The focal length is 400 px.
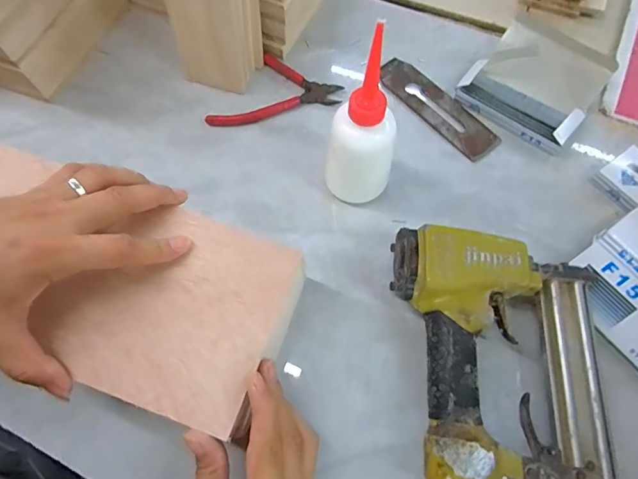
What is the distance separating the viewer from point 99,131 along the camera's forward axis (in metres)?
0.45

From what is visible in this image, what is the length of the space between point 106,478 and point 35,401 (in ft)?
0.29

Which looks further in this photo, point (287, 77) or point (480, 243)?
point (287, 77)

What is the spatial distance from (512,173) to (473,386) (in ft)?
0.76

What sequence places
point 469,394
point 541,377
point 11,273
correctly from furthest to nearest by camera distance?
point 541,377 → point 469,394 → point 11,273

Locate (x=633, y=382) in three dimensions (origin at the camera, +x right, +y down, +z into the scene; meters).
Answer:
(0.263, 0.119, 0.334)

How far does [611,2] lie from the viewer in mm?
486

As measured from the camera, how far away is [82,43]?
471 millimetres

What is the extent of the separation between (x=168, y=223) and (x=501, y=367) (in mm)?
298

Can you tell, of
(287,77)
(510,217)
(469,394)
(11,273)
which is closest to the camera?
(11,273)

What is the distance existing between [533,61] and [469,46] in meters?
0.07

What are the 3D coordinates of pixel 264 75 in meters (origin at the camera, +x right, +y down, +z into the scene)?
(-0.064, -0.193, 0.472)

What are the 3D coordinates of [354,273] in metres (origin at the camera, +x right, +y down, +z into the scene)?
(0.034, 0.032, 0.379)

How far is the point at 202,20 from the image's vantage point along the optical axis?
412mm

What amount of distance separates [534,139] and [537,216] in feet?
0.28

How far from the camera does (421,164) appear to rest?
42.0 centimetres

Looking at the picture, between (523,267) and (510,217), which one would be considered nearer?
(523,267)

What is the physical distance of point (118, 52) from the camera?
0.49 m

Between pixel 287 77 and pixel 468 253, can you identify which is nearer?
pixel 468 253

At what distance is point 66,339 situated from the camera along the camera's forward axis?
0.909ft

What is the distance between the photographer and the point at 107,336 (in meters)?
0.28

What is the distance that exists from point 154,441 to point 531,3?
635 millimetres

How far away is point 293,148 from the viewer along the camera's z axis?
16.94 inches
